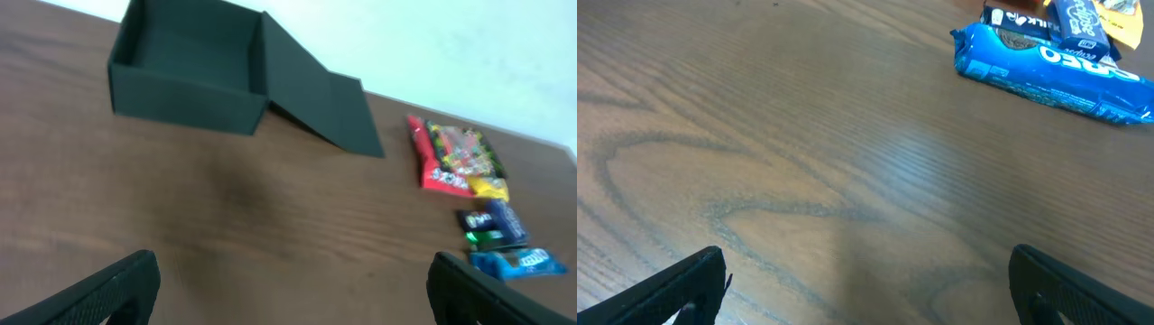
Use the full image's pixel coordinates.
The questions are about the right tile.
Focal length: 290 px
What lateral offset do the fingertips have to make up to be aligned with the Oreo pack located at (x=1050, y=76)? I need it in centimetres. Right 15.2 centimetres.
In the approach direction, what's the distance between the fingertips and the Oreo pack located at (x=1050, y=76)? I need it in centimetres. Approx. 17.3 centimetres.
